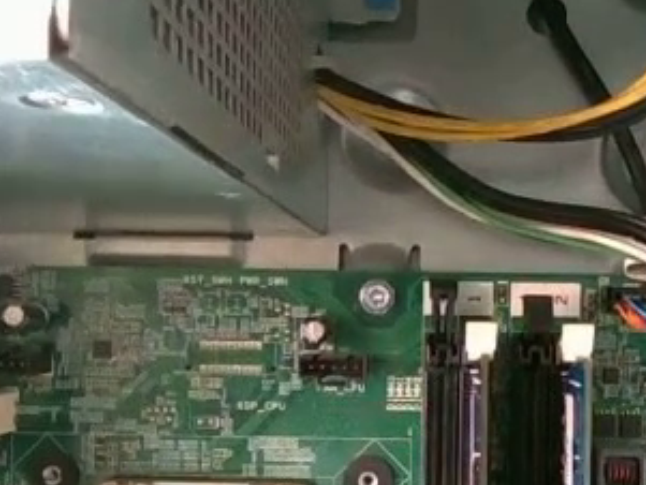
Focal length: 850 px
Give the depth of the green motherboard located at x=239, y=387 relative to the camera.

7.9 inches.

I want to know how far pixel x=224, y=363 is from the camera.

Its depth is about 8.0 inches.

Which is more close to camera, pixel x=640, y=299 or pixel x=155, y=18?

Pixel x=155, y=18 sits closer.

